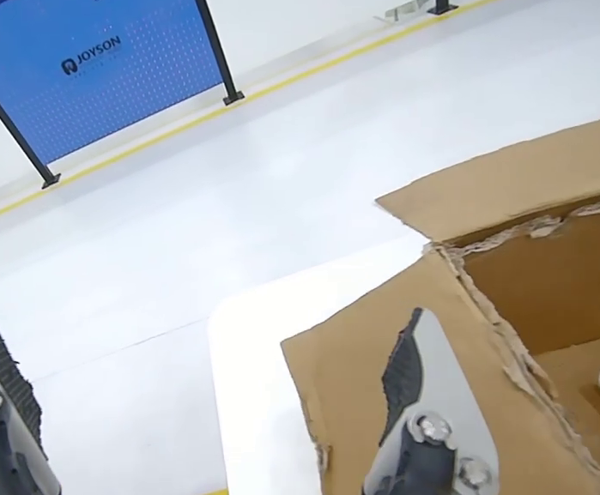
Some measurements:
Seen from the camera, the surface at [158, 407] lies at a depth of 117.7 centimeters.
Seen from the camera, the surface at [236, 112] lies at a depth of 269.7 centimeters.
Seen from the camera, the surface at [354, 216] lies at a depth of 166.6 centimeters.
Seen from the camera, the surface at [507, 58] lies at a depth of 233.3 centimeters.
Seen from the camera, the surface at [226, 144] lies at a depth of 238.8 centimeters.
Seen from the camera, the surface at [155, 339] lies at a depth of 139.4 centimeters.
